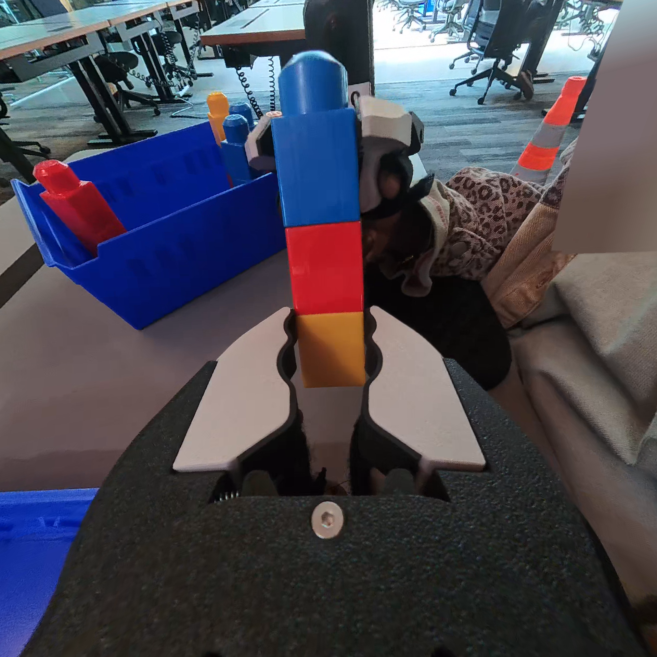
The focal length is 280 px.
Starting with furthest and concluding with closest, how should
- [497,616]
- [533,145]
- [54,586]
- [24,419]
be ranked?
1. [533,145]
2. [24,419]
3. [54,586]
4. [497,616]

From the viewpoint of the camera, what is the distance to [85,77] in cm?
220.1

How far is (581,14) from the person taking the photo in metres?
3.62

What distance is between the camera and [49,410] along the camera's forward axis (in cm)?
24.7

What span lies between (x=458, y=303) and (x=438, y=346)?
0.06m

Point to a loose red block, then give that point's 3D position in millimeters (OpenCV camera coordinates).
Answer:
(78, 213), at (-232, -107, 256)

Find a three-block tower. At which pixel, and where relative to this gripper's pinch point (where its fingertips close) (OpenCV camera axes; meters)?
(325, 227), offset (-0.001, -0.031, -0.035)

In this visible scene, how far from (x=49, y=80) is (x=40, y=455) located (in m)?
6.86

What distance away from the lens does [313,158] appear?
0.332 feet

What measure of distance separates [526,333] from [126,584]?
30.8 centimetres

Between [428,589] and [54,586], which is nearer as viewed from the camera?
[428,589]

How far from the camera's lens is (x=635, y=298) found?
0.533ft

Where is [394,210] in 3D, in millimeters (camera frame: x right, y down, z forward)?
(39, -70, 163)

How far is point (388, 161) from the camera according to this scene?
132mm

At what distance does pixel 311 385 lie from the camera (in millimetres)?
137

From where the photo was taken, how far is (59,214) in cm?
26.1

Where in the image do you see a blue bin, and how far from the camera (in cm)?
[170,256], 26.9 cm

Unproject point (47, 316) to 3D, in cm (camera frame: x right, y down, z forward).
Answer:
(-32.6, -1.4, 31.9)

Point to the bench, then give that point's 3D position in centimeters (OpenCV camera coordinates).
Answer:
(89,373), at (-23.3, 4.4, 26.9)

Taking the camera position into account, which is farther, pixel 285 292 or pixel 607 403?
pixel 285 292

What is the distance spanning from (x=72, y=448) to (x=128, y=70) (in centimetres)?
344.4
